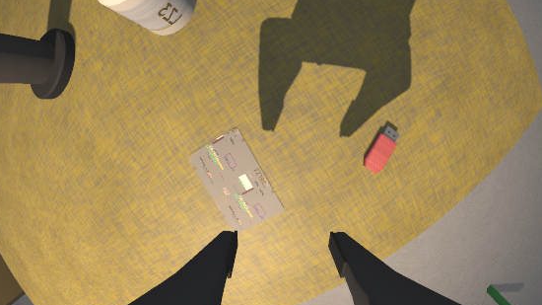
Now determine: the point at (394,130) or the bottle at (149,2), which is farther from the camera? Return JSON. -> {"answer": "point at (394,130)"}
Distance of the plug at (380,150) from the lens? Give it in inches. Return JSON. -> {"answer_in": 7}
Camera distance of the card at (236,181)? Give it in inches. Return JSON. -> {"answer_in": 8}
Check whether the distance from the camera to the point at (392,177) exceeds 6 inches. Return JSON. -> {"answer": true}
Estimate depth: the point at (75,130). Give it in inches. Return JSON. -> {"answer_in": 8}
